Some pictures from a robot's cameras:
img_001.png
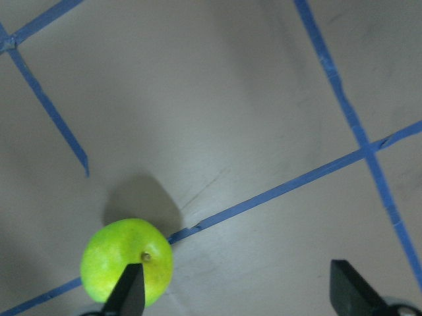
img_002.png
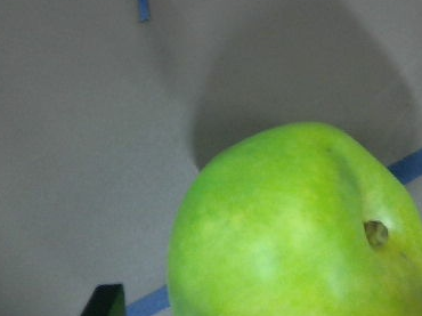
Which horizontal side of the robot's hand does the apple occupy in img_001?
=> left
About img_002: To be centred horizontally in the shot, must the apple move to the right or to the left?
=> left
